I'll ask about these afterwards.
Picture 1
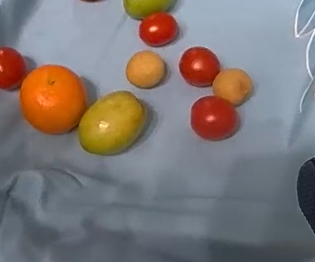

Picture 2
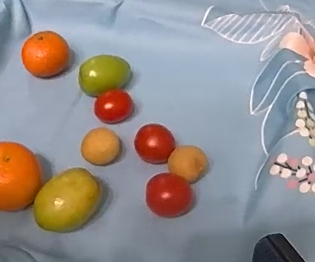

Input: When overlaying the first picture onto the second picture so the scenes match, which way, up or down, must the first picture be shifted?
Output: down
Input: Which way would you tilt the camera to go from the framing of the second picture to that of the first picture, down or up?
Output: down
